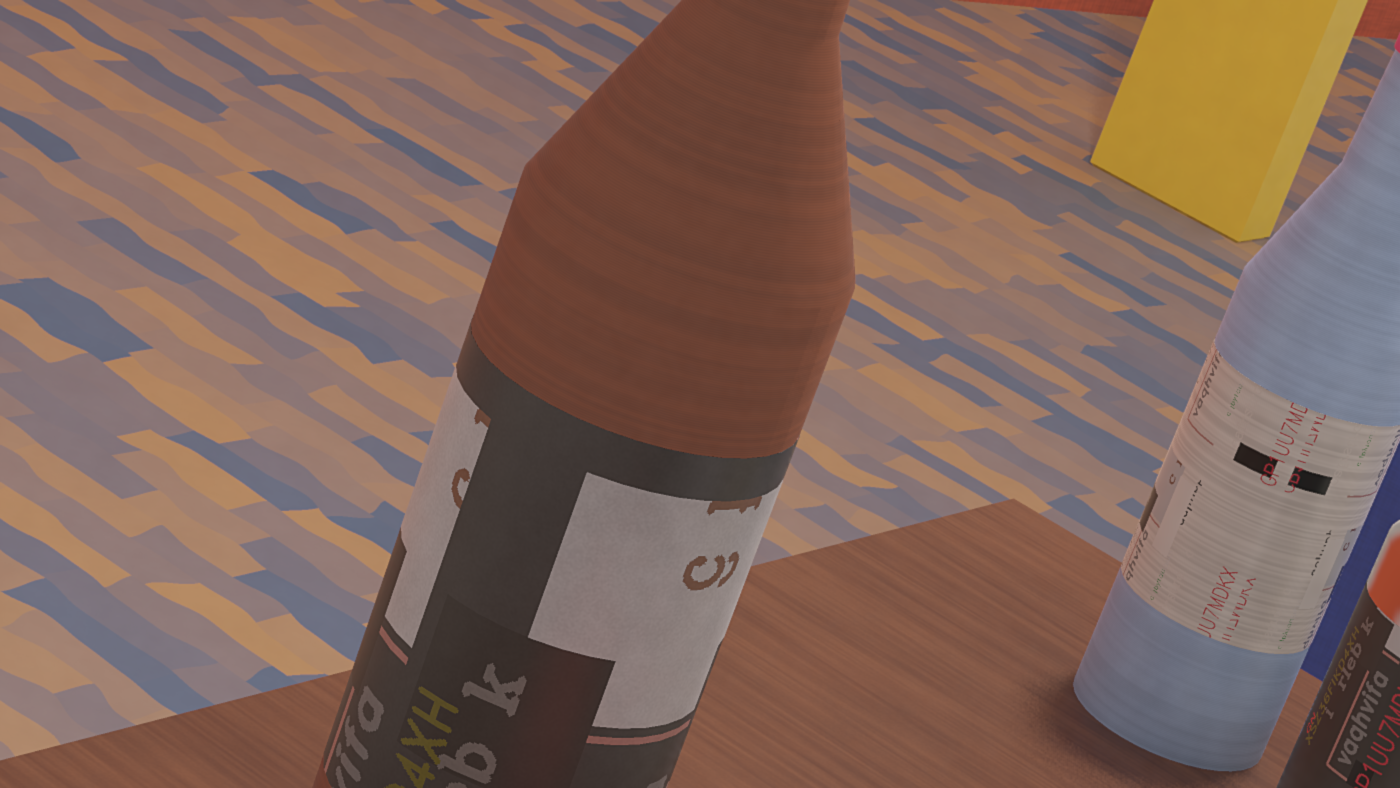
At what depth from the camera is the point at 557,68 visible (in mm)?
4028

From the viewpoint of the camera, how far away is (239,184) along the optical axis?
3.416 m

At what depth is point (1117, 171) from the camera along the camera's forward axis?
14.232 ft

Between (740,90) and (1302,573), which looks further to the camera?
(1302,573)

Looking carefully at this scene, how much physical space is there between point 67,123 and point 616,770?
260.2cm

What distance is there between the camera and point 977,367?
11.884 ft

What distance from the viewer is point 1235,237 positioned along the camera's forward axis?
13.996 feet

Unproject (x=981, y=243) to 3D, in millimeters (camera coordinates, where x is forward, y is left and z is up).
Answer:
(3967, -277, 148)

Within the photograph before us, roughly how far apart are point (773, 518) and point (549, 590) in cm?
227.6

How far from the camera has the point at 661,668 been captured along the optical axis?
2.865ft

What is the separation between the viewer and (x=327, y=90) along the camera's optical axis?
3723 mm

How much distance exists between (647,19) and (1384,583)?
3276mm

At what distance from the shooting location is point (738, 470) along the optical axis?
0.857 m

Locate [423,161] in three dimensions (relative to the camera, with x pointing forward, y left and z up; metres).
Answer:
(3.630, 0.249, 0.210)

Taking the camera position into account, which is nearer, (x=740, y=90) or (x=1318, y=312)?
(x=740, y=90)

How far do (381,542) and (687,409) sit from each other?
2.017 meters

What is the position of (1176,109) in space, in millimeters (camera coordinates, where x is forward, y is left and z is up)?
(4289, -507, 303)

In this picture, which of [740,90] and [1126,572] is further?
[1126,572]

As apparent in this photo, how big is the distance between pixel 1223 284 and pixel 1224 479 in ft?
9.826

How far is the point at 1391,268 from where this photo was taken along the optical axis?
3.698 feet

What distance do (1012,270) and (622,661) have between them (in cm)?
307.6
